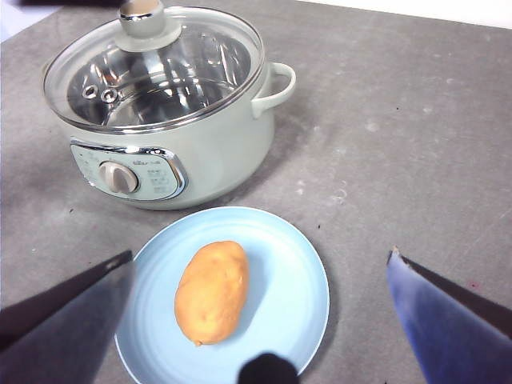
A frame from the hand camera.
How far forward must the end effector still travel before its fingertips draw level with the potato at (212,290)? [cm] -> 13.8 cm.
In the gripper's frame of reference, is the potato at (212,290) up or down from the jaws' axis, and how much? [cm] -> 11.6 cm down.
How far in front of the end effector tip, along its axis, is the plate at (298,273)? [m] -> 0.196 m.
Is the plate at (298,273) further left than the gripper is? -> No.
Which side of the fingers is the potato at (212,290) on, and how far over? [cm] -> 4.2 cm left.
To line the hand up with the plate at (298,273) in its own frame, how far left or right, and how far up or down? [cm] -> 3.7 cm right, then 13.8 cm down.
